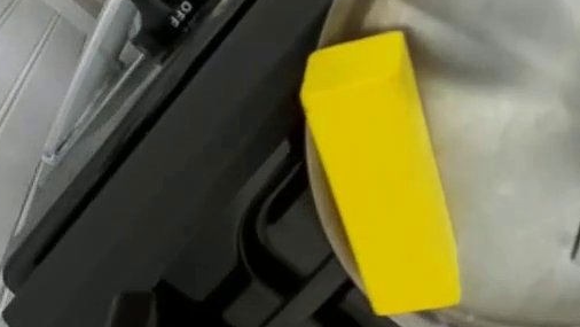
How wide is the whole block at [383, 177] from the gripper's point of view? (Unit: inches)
1.2 inches
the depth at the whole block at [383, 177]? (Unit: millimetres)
230 millimetres
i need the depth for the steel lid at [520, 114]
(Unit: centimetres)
25.6 centimetres
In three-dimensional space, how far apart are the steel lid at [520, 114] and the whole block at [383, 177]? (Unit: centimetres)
5.7 centimetres
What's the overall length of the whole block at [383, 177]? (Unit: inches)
3.3 inches
